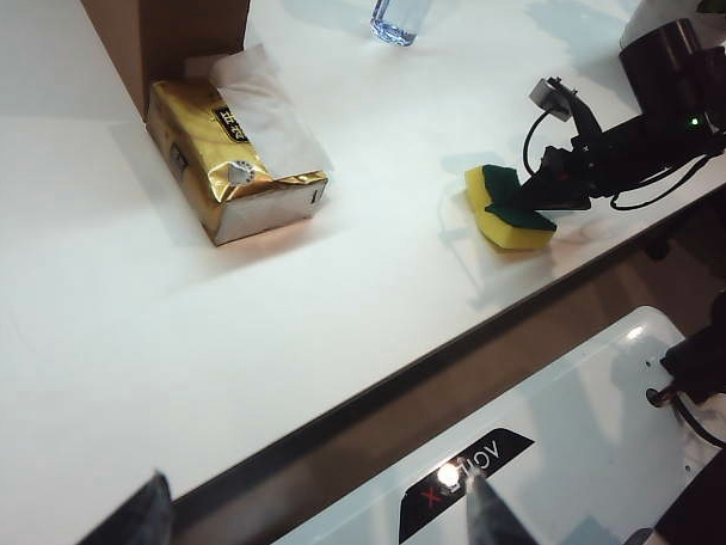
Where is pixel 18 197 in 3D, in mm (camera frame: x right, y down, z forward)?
(-265, -57, 424)

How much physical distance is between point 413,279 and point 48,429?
0.310 metres

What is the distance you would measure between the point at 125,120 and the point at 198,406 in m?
0.275

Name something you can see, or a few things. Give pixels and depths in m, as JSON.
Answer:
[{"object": "yellow sponge", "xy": [504, 206], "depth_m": 0.558}, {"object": "white table", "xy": [86, 313], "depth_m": 0.395}]

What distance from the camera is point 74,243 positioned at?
420mm

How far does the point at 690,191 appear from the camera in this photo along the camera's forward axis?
0.751 metres

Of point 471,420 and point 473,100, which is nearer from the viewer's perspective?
point 471,420

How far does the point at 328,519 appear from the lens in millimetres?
378

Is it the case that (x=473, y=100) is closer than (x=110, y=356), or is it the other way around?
(x=110, y=356)

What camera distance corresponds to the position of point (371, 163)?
57.2cm

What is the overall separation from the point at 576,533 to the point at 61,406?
0.393 metres

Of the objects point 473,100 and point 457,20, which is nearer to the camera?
point 473,100

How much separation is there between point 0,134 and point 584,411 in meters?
0.555

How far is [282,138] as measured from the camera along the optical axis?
0.466 metres

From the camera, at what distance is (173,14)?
1.392 ft

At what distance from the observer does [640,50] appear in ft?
1.519

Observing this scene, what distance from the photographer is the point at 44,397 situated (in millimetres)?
358

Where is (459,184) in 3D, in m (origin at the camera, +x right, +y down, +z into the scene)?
(0.107, -0.097, 0.600)
